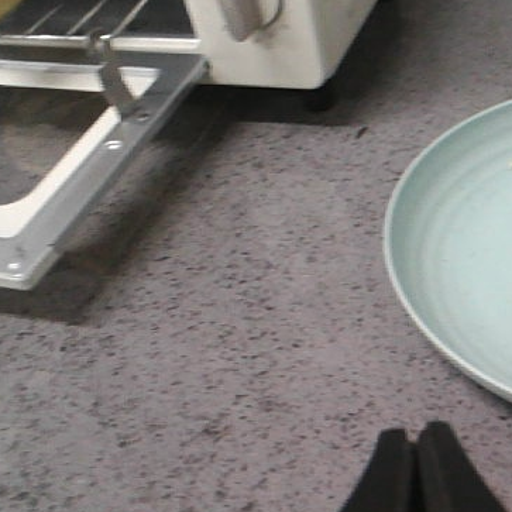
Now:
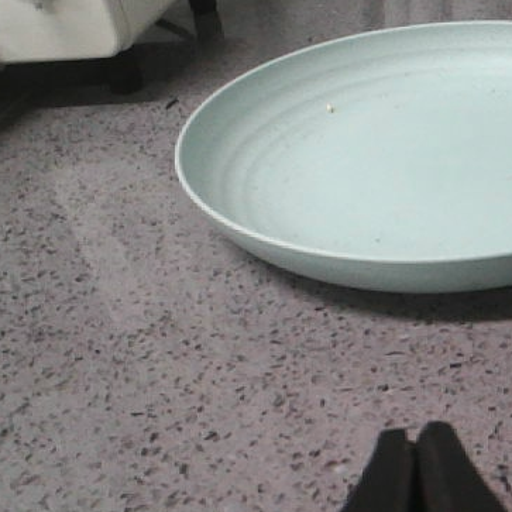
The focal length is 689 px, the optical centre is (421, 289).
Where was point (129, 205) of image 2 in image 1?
[331, 261]
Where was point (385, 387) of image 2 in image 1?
out of view
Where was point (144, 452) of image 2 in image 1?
out of view
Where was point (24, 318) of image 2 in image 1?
[256, 381]
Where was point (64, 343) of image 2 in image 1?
[290, 415]
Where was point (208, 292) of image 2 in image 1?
[405, 380]
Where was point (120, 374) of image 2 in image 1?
[339, 459]
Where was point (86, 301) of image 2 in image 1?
[304, 370]
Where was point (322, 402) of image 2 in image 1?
out of view
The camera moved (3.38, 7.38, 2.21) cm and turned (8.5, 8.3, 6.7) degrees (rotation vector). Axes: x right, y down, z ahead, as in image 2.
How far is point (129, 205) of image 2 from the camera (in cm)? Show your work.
Match in image 1: (331, 261)
Lens distortion: small
Without the rotation = (331, 261) rotated by (-8.5, -8.3, -6.7) degrees = (229, 381)
Shift in y = 381 - 205 = 176 px
Pixels from centre = 381 - 289 = 92 px
Depth = (focal length × move down - pixels from centre × move ahead) / shift = (689 × 7.38 - 92 × 2.21) / 176 = (5084.82 - 203.32) / 176 = 4881.5 / 176 = 27.7 cm
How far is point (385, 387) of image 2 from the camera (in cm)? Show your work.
Match in image 1: out of view, so can't triangulate
Depth ≈ 18.9 cm
